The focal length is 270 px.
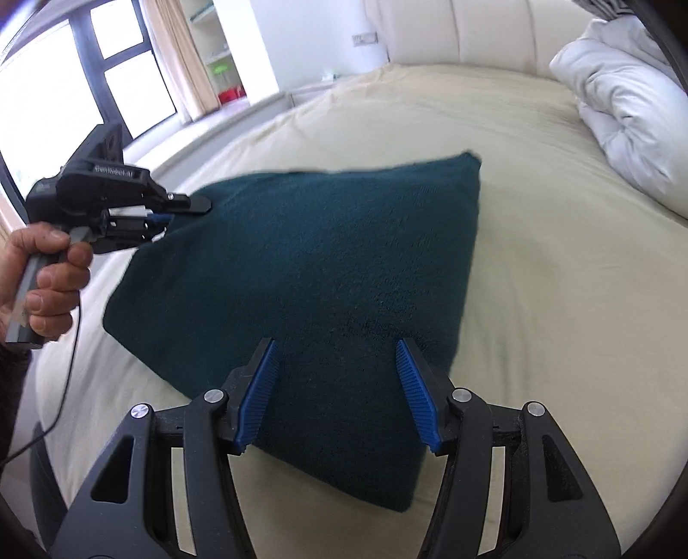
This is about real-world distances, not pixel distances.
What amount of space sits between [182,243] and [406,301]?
0.551 ft

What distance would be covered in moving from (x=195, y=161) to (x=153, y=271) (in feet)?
3.848

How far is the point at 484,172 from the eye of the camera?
8.92 inches

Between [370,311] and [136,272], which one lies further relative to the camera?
[136,272]

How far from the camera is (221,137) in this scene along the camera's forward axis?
1.152 meters

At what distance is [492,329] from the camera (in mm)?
127

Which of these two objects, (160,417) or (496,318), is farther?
(496,318)

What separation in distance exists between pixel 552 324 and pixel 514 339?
3.0 cm

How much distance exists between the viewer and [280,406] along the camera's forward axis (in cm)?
11.2

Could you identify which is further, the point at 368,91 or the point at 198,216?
the point at 368,91

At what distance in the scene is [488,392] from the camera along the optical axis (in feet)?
0.348

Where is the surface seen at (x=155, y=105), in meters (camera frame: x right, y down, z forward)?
(-1.386, -1.310, 1.378)

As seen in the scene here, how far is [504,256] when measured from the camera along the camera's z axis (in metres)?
0.156

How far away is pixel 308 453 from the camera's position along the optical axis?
0.316 ft

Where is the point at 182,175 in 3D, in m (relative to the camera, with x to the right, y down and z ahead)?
(-0.711, -0.472, 1.032)

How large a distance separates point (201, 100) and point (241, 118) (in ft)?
2.411

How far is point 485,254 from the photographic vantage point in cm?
16.1

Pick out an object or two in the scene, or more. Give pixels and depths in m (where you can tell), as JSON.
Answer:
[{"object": "dark teal knitted cloth", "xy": [323, 258], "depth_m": 0.144}, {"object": "cream bed", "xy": [559, 280], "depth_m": 0.132}, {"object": "window", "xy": [65, 86]}]
